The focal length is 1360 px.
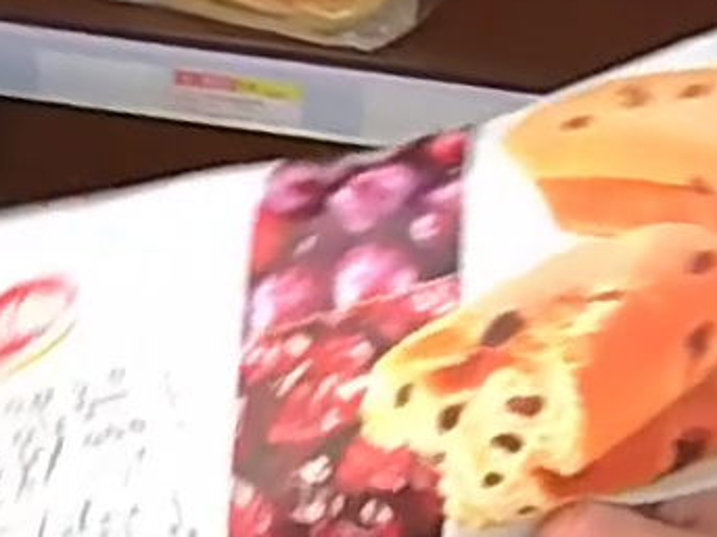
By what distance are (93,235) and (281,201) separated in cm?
3.6

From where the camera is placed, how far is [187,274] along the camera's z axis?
24.4cm

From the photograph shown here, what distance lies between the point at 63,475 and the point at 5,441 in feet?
0.043

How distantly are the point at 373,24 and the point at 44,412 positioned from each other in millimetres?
452

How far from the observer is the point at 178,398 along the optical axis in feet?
0.780

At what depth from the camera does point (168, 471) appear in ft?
0.779

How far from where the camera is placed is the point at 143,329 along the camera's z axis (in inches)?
9.53

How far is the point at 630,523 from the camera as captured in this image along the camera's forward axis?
25.1 cm

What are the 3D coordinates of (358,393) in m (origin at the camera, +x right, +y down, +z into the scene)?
(0.000, 0.022, 0.236)

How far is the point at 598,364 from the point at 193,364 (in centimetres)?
7.1

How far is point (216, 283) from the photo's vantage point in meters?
0.242

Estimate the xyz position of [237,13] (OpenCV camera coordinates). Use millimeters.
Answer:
(-59, -124, 682)

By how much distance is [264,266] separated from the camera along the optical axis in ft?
0.791

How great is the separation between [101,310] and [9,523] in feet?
0.136

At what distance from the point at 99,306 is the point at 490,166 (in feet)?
0.242

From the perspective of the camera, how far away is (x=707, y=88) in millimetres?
247

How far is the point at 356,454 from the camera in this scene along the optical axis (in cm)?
23.5

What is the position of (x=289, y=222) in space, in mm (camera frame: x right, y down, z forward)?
(-12, -8, 243)
